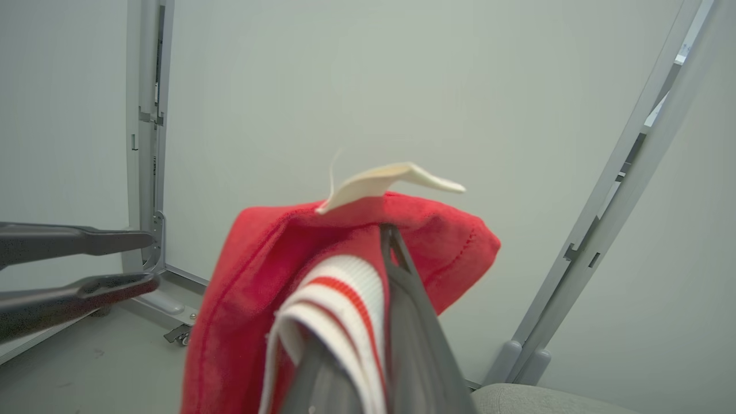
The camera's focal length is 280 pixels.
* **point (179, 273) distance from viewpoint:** 814 millimeters.
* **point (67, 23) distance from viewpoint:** 408 millimeters.
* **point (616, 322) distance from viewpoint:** 598 millimeters.
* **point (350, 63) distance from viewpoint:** 567 millimeters.
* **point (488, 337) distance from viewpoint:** 668 millimeters.
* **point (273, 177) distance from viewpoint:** 672 millimeters.
